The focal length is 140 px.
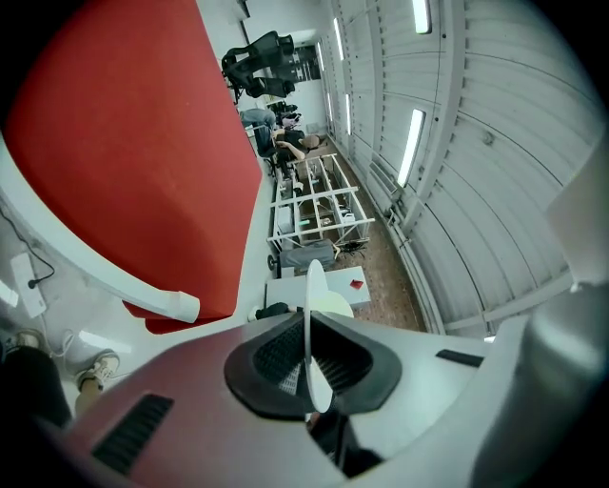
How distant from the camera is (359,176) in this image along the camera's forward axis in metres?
3.49

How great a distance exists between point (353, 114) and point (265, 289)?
4.79 m

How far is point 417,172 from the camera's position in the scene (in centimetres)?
169.1

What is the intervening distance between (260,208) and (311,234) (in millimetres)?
1008

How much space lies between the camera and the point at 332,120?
3.79 m

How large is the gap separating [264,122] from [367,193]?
2.70 meters

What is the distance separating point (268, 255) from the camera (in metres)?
2.21

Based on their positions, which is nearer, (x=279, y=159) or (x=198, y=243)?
(x=198, y=243)

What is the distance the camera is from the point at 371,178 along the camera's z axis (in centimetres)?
281.6

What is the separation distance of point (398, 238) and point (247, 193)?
249.5 centimetres

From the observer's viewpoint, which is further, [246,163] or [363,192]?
[363,192]

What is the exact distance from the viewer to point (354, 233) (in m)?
2.62

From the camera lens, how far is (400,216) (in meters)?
2.22

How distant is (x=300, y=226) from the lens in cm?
242.4

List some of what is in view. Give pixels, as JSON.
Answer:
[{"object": "red table", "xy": [124, 142]}, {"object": "plate", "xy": [317, 286]}]

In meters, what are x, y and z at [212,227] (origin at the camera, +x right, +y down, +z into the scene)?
(-0.149, -0.026, 0.219)

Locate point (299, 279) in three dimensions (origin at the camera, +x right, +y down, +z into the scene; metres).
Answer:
(-0.033, 0.475, 1.817)

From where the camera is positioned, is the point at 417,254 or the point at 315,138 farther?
the point at 417,254
